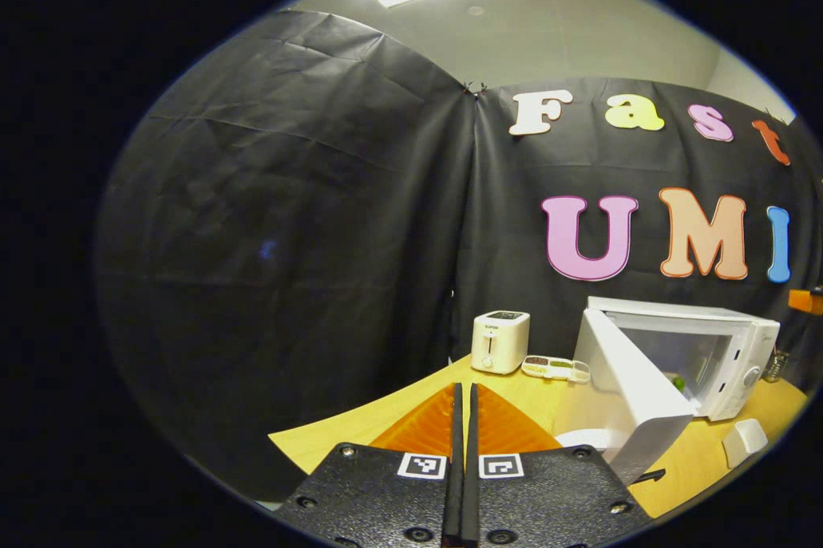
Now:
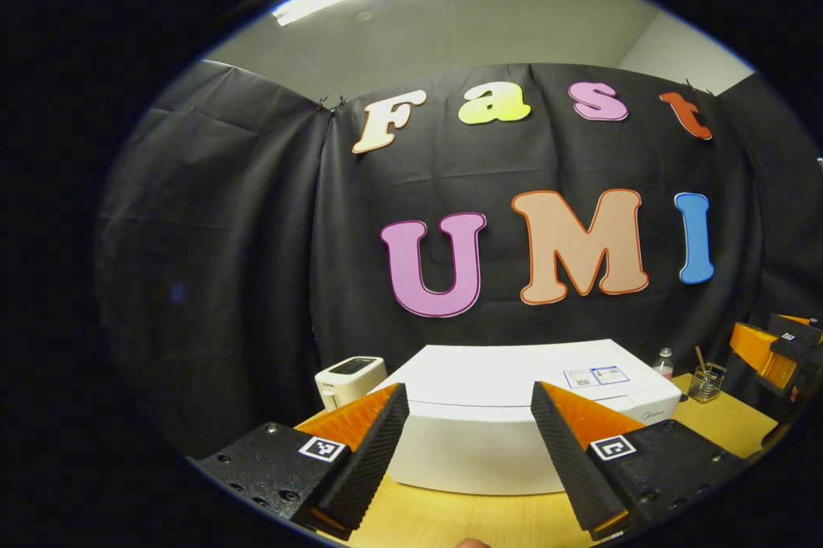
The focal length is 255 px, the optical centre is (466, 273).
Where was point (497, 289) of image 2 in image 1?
[640, 261]
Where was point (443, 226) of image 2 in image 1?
[602, 204]
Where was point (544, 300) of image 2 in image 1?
[677, 273]
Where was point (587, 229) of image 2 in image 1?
[709, 223]
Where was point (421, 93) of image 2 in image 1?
[566, 93]
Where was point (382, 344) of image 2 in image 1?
[523, 302]
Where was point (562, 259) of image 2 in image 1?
[692, 243]
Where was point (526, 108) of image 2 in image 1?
[660, 121]
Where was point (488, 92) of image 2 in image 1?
[626, 102]
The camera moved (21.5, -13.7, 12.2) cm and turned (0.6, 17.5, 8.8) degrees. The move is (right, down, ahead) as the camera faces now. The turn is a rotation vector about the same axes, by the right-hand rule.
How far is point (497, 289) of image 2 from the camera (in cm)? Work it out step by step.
Match in image 1: (640, 261)
Lens distortion: too large to triangulate
Depth by eye: about 61.0 cm
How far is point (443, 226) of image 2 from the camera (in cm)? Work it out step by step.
Match in image 1: (602, 204)
Lens distortion: too large to triangulate
Depth by eye: about 64.5 cm
